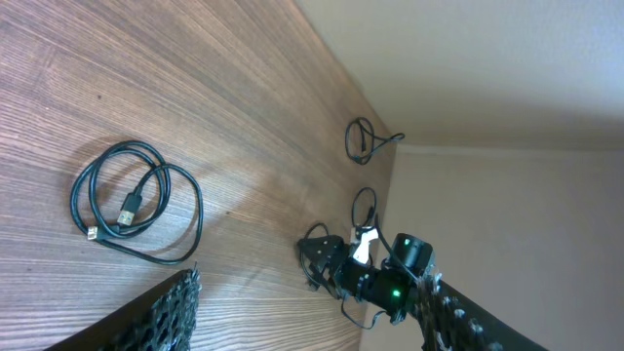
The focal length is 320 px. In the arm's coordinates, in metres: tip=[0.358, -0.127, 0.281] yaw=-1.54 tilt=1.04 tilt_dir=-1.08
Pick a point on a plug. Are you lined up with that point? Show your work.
Plug: at (133, 200)
Going straight down, the gripper lands at: (8, 199)
Error right in the picture ≈ 0.091 m
Error up in the picture ≈ -0.009 m
Picture right, in the arm's axes = (cos(yaw), sin(yaw)) = (cos(-1.54), sin(-1.54)) = (0.031, -1.000)
Picture up, in the arm's axes = (-sin(yaw), cos(yaw)) = (1.000, 0.031)
Move = error right × picture right + error up × picture up = 0.091 × (0.031, -1.000) + (-0.009) × (1.000, 0.031) = (-0.006, -0.091) m
New position = tip + move = (0.358, -0.127) + (-0.006, -0.091) = (0.352, -0.218) m
Length of the move = √((-0.006)² + (-0.091)²) = 0.091 m
Lined up (within 0.02 m)? 0.091 ≥ 0.02, so no
